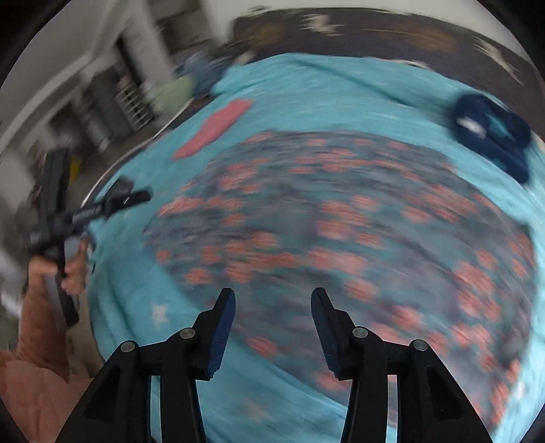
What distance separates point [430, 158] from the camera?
0.236 m
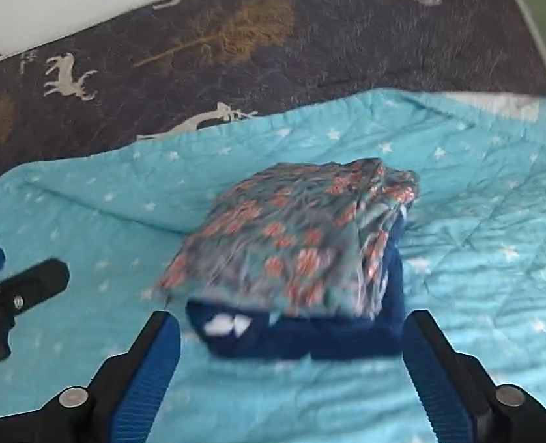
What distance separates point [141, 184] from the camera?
0.860 m
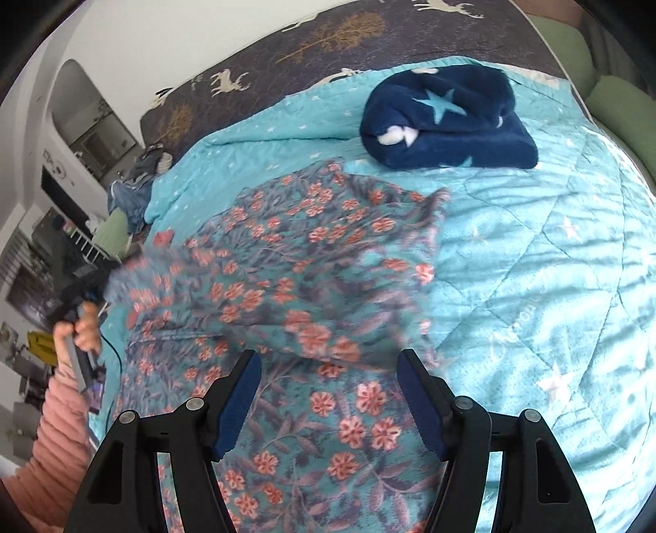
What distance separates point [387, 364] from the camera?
0.149 m
